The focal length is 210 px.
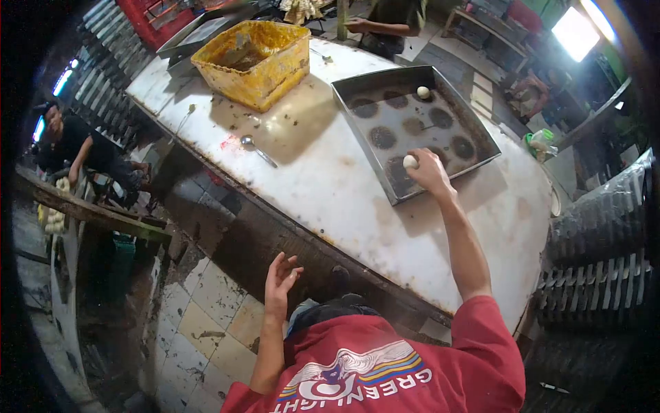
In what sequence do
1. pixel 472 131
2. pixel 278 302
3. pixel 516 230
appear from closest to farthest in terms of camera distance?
pixel 278 302
pixel 516 230
pixel 472 131

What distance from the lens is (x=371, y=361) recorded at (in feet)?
0.838

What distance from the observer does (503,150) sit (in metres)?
0.568

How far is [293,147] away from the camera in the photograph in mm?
575

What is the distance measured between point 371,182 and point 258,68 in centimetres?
43.6

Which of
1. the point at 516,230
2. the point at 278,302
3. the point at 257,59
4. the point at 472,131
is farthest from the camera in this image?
the point at 257,59

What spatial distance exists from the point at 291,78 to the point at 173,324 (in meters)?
2.081

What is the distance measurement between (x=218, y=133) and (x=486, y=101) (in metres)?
2.565

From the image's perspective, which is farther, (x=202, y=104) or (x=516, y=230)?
(x=202, y=104)

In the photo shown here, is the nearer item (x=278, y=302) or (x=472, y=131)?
(x=278, y=302)

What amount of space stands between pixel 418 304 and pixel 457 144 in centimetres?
49.6

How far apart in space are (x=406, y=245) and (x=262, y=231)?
1.134 meters

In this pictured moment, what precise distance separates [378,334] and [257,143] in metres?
0.585

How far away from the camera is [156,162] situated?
68.02 inches

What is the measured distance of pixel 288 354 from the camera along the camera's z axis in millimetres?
406

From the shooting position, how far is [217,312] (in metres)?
1.321

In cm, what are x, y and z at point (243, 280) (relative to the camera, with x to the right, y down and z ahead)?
(-66.2, 49.8, 136.9)

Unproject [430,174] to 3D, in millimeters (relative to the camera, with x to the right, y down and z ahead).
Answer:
(193, -74, 392)

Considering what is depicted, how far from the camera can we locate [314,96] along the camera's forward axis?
62.9 cm

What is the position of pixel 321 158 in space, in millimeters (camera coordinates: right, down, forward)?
(-38, -145, 567)

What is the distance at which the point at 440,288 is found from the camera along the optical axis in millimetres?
483

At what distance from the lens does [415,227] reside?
0.518 meters
